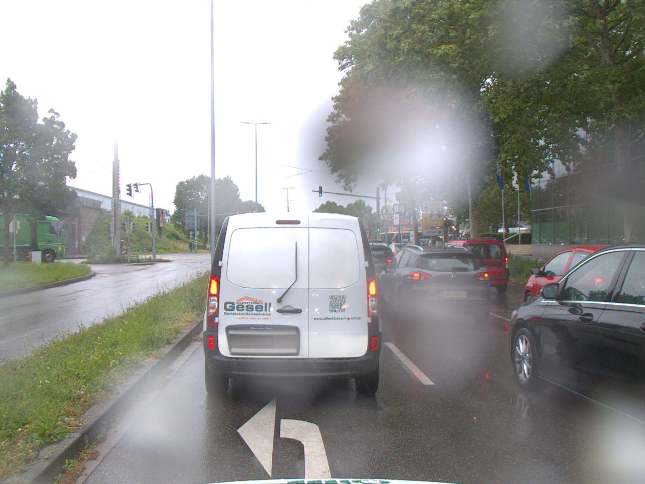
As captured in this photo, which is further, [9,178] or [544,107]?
[9,178]

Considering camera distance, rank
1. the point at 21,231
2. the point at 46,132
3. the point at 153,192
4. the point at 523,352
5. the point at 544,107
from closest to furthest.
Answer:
the point at 523,352 → the point at 544,107 → the point at 46,132 → the point at 21,231 → the point at 153,192

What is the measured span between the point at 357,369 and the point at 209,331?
1.41 meters

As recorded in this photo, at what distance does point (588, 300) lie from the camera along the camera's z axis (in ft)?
19.8

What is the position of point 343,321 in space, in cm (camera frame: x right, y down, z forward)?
(19, 70, 603)

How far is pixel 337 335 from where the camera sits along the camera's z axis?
5999 millimetres

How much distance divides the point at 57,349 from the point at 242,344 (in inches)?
143

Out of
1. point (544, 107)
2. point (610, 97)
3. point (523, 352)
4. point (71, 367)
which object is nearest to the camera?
point (71, 367)

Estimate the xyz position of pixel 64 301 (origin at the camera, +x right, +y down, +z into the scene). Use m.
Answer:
(-7.49, 1.65, 18.71)

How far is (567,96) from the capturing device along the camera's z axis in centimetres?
1816

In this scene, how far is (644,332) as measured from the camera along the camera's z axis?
4.87 meters

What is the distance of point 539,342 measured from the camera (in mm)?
6631

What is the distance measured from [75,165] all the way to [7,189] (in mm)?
4002

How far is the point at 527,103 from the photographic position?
2295 centimetres

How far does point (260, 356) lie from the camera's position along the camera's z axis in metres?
5.95

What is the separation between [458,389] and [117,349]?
6477mm

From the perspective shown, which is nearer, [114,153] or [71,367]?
[71,367]

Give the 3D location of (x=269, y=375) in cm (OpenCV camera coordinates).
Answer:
(-48, 116, 591)

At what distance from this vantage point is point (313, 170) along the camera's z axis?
6030 mm

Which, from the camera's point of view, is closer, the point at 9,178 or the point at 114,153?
the point at 9,178

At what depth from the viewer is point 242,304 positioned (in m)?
5.99

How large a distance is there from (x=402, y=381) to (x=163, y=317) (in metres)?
5.68

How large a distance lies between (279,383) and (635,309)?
2.98 meters
